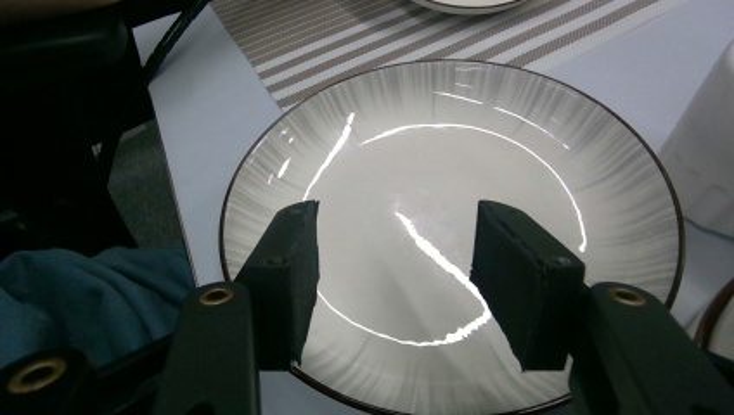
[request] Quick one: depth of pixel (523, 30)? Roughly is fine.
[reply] around 29 centimetres
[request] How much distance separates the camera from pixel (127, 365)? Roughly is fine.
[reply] around 6 centimetres
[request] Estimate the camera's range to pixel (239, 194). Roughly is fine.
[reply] around 18 centimetres
